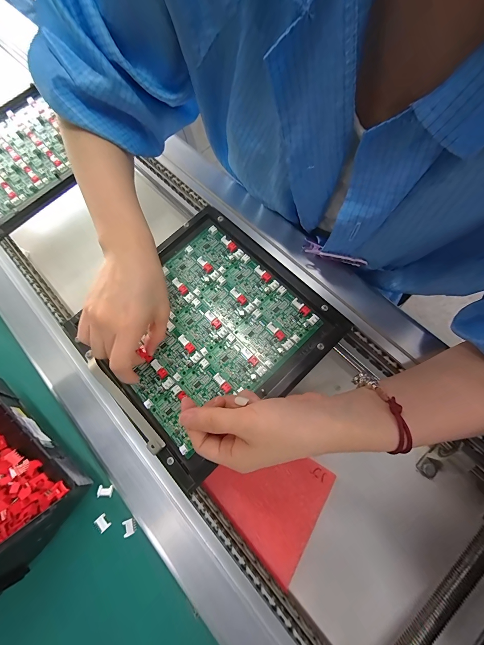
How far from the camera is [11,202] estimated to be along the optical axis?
15.25 inches

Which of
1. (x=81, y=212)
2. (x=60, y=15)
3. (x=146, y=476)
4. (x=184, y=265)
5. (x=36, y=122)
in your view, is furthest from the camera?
(x=146, y=476)

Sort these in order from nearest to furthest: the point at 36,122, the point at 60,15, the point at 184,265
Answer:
the point at 60,15 < the point at 184,265 < the point at 36,122

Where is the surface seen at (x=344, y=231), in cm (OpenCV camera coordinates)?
(8.7, -7.7, 23.3)

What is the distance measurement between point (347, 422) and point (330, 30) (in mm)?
229

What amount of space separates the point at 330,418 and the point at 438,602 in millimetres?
275

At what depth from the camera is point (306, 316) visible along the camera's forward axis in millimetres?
304

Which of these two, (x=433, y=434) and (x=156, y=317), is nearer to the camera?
(x=433, y=434)

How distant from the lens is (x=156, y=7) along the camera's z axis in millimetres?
206

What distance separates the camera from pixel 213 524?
0.26m

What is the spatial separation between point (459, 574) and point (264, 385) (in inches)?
10.94

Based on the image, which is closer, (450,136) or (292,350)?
(450,136)

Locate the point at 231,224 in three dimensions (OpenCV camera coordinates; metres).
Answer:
(-0.014, -0.124, 0.347)

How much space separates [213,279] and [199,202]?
12.7cm

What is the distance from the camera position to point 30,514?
7.98 inches

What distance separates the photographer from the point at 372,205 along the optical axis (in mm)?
207

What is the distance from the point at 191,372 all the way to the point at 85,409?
0.57 metres

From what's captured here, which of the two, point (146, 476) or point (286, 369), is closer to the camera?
point (286, 369)

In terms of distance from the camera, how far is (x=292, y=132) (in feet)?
0.66

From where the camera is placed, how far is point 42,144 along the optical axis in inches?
16.74

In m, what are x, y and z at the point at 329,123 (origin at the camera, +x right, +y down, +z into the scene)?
(0.057, -0.131, 0.180)

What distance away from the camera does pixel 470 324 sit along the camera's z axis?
22.1 cm

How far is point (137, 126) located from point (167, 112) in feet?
0.12
